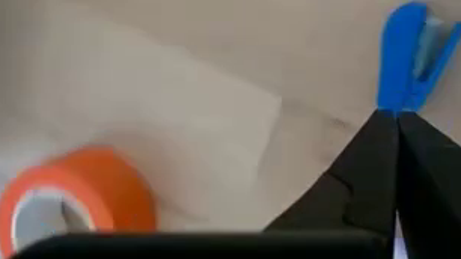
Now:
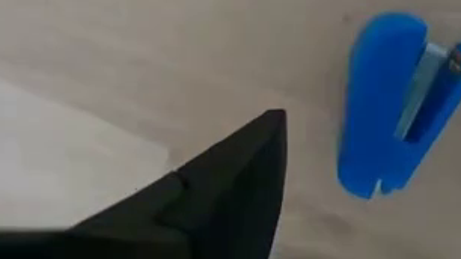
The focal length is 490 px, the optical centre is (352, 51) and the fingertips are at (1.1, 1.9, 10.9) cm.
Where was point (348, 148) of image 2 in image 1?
[383, 88]
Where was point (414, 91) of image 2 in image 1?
[419, 50]
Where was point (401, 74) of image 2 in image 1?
[412, 36]
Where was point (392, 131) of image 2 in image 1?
[408, 75]
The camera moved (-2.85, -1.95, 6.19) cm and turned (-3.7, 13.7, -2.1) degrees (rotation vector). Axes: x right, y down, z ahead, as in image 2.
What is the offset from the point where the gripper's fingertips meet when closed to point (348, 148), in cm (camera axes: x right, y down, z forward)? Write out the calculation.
Match in image 1: (383, 88)
Lens distortion: small
Corrected for the turn = (383, 88) rotated by (3.7, -13.7, 2.1) degrees = (264, 55)
Disparity in y = 55 − 148 = -93 px
Pixels from centre = 55 − 51 = 4 px
Depth = (focal length × move down − pixels from centre × move ahead) / disparity = (490 × (-1.95) − 4 × 6.19) / (-93) = (-955.5 − 24.76) / (-93) = -980.26 / (-93) = 10.5 cm
Right of the camera = (x − centre x) × depth / focal length = (348 − 352) × 10.5 / 490 = -0.1 cm
Down from the camera = (y − centre y) × depth / focal length = (148 − 51) × 10.5 / 490 = 2.1 cm
Offset = (right, down, depth) − fingertips = (-0.1, 2.1, 10.5) − (1.1, 1.9, 10.9) = (-1.2, 0.2, -0.4) cm
Between the fingers? yes
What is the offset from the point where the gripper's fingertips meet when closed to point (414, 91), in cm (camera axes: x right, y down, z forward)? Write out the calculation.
Match in image 1: (419, 50)
Lens distortion: small
Corrected for the turn = (419, 50) rotated by (3.7, -13.7, 2.1) degrees = (302, 19)
Disparity in x = 302 − 414 = -112 px
Pixels from centre = 302 − 352 = -50 px
Depth = (focal length × move right − pixels from centre × move ahead) / disparity = (490 × (-2.85) − (-50) × 6.19) / (-112) = (-1396.5 − (-309.5)) / (-112) = -1087 / (-112) = 9.7 cm
Right of the camera = (x − centre x) × depth / focal length = (414 − 352) × 9.7 / 490 = 1.2 cm
Down from the camera = (y − centre y) × depth / focal length = (91 − 51) × 9.7 / 490 = 0.8 cm
Offset = (right, down, depth) − fingertips = (1.2, 0.8, 9.7) − (1.1, 1.9, 10.9) = (0.1, -1.1, -1.2) cm
Between the fingers? maybe
